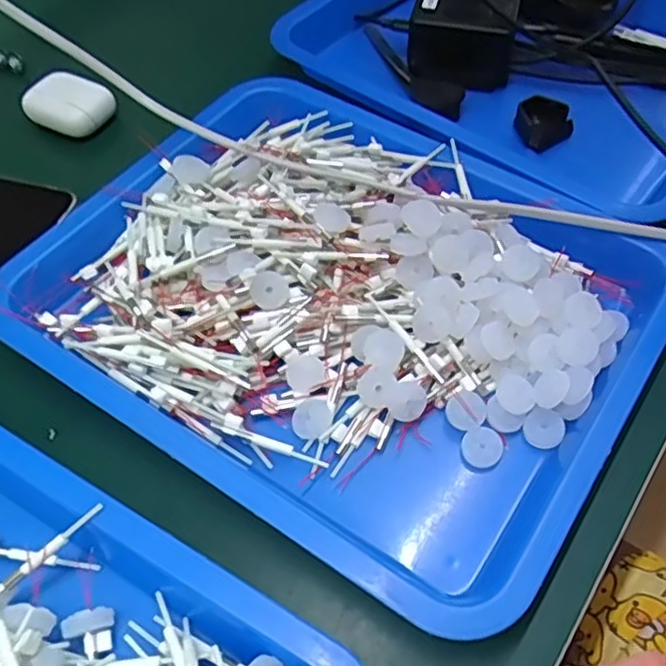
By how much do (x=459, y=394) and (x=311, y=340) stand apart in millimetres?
86

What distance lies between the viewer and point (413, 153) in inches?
16.96

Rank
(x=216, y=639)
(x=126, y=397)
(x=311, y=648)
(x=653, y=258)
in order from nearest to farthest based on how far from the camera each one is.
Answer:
(x=311, y=648) < (x=216, y=639) < (x=126, y=397) < (x=653, y=258)

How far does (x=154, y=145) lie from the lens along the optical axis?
430 millimetres

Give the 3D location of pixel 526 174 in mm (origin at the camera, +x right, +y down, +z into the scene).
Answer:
(123, -100, 408)

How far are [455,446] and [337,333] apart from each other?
3.48 inches

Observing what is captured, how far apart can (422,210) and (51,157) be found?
287 mm

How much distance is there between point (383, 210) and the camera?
0.378 metres

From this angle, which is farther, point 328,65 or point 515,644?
point 328,65

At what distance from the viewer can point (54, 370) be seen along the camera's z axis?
34.1 centimetres

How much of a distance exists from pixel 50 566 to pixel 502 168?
13.31 inches

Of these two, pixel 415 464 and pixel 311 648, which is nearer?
pixel 311 648

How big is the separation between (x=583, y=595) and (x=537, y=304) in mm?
149

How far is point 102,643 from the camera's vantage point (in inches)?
11.17

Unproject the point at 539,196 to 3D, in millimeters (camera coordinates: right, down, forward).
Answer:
(129, -85, 399)

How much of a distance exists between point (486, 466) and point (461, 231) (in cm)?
13.7

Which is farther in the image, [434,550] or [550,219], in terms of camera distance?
[550,219]

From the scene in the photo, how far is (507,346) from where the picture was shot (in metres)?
0.344

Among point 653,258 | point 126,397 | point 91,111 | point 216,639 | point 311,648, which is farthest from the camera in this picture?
point 91,111

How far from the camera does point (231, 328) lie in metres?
0.362

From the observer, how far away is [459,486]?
1.054 ft

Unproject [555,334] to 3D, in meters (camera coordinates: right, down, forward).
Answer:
(0.119, 0.001, 0.339)

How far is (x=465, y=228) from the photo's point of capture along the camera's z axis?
376 mm
